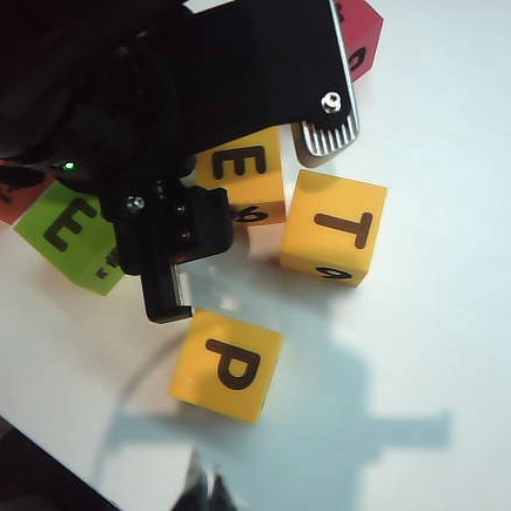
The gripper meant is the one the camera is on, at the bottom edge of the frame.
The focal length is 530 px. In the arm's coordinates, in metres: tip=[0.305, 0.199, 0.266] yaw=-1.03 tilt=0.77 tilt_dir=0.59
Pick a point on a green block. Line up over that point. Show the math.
Green block: at (65, 226)
Spot straight below the gripper: (268, 426)
Error right in the picture ~ -0.115 m
Error up in the picture ~ 0.111 m
Picture right, in the arm's axes = (cos(yaw), sin(yaw)) = (cos(-1.03), sin(-1.03)) = (0.515, -0.857)
Picture up, in the arm's axes = (-sin(yaw), cos(yaw)) = (0.857, 0.515)
Move = error right * picture right + error up * picture up = -0.115 * (0.515, -0.857) + 0.111 * (0.857, 0.515) = (0.036, 0.156) m
New position = tip + move = (0.305, 0.199) + (0.036, 0.156) = (0.341, 0.355) m
Length of the move = sqrt(0.036**2 + 0.156**2) = 0.160 m
Lined up to begin with (within 0.02 m)? 0.160 >= 0.02, so no
